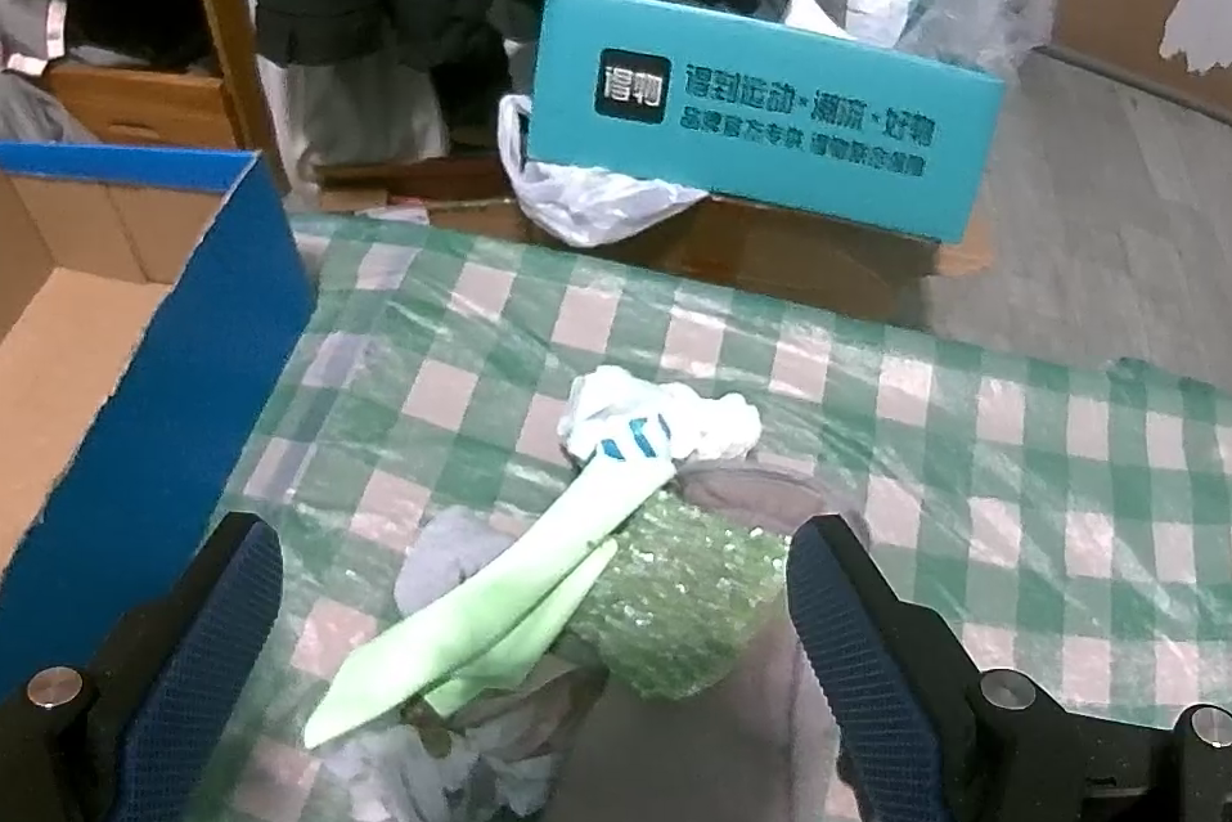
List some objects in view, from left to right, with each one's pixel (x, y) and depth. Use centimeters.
crumpled white plastic bag: [583, 207]; 58.7 cm
crumpled white plastic bag: [614, 412]; 35.7 cm
green bubble wrap: [687, 588]; 28.3 cm

